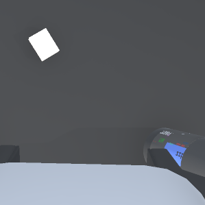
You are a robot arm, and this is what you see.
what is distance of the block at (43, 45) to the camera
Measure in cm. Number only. 28.7
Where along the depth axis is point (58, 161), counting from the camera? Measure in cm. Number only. 31.0
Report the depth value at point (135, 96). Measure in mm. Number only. 336
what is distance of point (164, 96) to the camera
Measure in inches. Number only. 13.7
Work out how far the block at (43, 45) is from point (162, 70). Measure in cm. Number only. 14.9
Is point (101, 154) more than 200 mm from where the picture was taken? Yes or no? Yes
